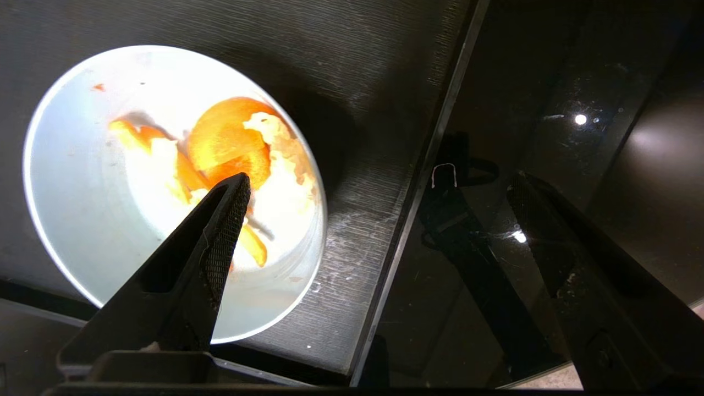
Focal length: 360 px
Looking through the camera, the point at [636, 160] is about 15.9 centimeters away.
As the crow flies, the point at [359, 191] to the point at [155, 37] is 11.6 centimeters.
The point at [95, 179] lies at a distance from the point at [636, 160] of about 24.7 centimeters.
Seen from the camera, the point at [269, 19] lies at a depth of 15.3 centimeters.
The segment joining the point at [269, 19] and the point at [273, 258] has a length of 11.2 centimeters.
